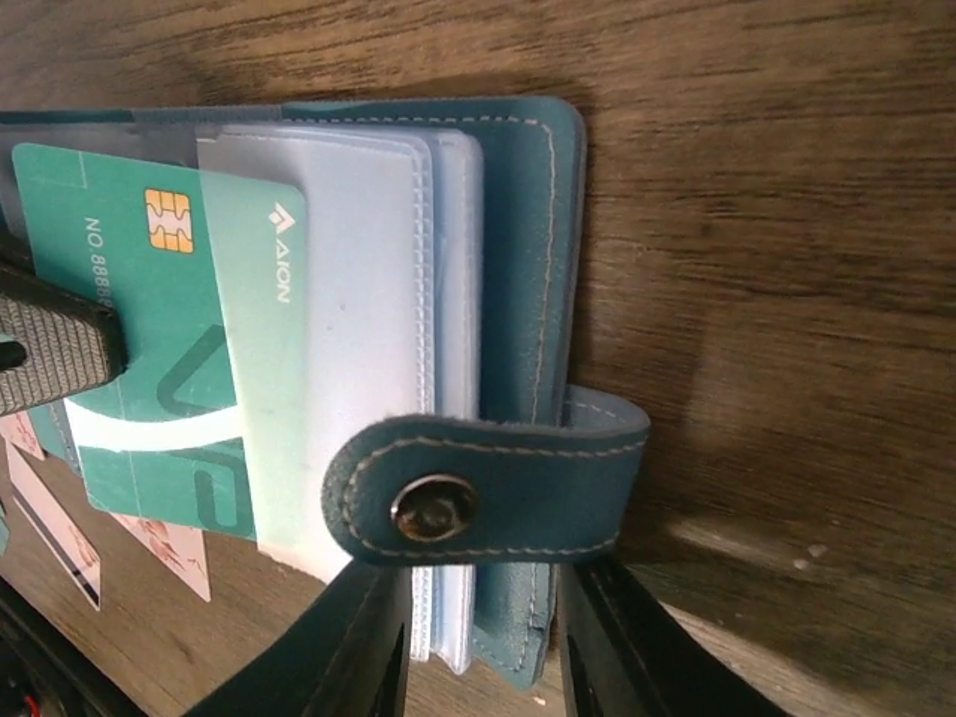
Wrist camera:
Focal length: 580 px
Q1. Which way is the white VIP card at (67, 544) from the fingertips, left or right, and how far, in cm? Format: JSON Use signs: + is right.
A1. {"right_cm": -20.6}

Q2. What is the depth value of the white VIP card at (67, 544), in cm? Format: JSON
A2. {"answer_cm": 28.7}

